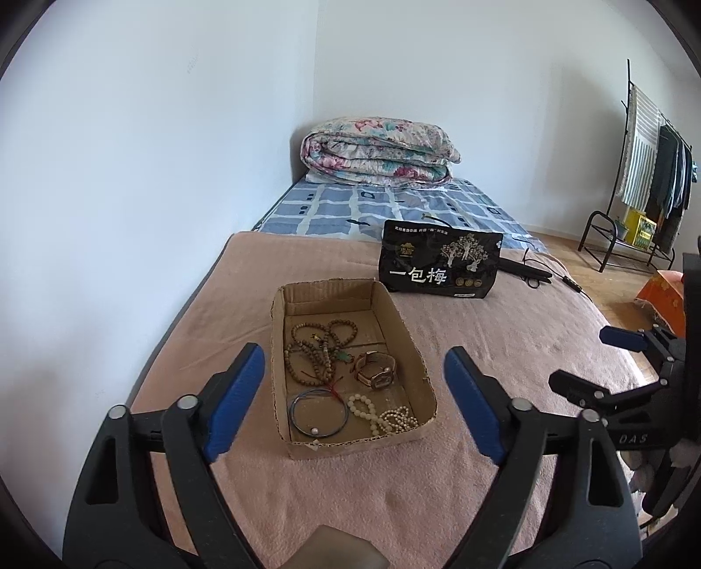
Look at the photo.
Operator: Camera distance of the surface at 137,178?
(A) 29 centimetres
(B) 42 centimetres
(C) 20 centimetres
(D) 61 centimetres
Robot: (A)
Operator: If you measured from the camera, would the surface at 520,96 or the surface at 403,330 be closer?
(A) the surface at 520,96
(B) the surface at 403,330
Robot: (B)
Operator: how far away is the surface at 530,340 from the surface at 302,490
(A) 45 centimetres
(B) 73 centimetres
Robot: (A)
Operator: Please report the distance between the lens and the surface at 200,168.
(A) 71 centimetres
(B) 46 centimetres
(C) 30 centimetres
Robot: (B)
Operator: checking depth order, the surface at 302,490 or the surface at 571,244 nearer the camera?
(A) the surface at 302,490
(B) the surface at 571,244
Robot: (A)
